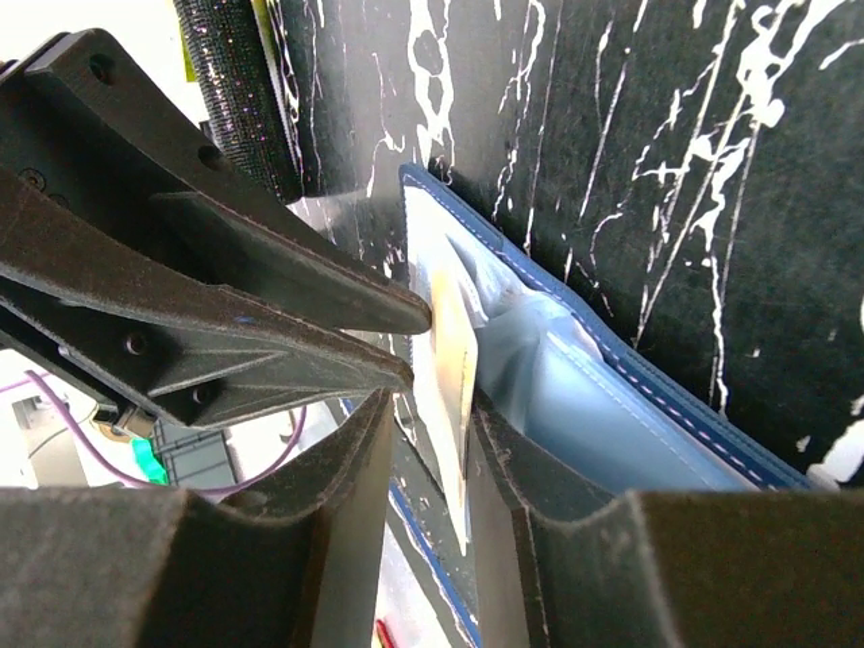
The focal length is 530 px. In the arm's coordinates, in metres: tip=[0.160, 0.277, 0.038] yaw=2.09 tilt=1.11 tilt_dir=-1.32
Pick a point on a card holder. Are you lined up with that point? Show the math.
Card holder: at (564, 381)
Going straight down, the gripper lands at: (446, 393)
Offset right in the picture ≈ 0.036 m
Offset up in the picture ≈ 0.028 m
Picture right, in the arm's axes = (cos(yaw), sin(yaw)) = (cos(2.09), sin(2.09)) = (-0.496, 0.868)
Picture up, in the arm's axes = (-sin(yaw), cos(yaw)) = (-0.868, -0.496)
Move = offset right × picture right + offset up × picture up = 0.036 × (-0.496, 0.868) + 0.028 × (-0.868, -0.496) = (-0.042, 0.017) m
Target = tip + move = (0.160, 0.277) + (-0.042, 0.017) = (0.118, 0.294) m
Distance to move = √((-0.042)² + 0.017²) = 0.045 m
Lined up (within 0.02 m)? 0.045 ≥ 0.02, so no
